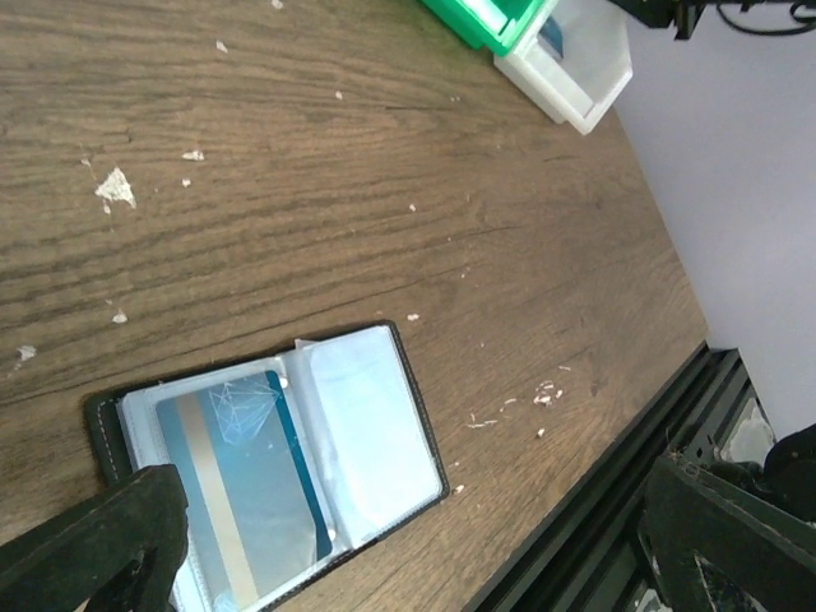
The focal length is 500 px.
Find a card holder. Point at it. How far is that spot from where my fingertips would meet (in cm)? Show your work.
Where the fingertips would meet: pixel (416, 492), depth ~ 9.5 cm
Card holder: pixel (301, 449), depth ~ 22.4 cm
Forward = object depth - fingertip depth = 22.4 - 9.5 = 12.9 cm
Right of the fingertips ~ -5.1 cm
Down from the fingertips ~ 2.8 cm
Straight-line distance = sqrt(forward**2 + right**2 + down**2) = sqrt(12.9**2 + (-5.1)**2 + 2.8**2) = 14.2 cm
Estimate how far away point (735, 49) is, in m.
0.58
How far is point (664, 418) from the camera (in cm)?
47.9
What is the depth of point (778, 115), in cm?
56.8
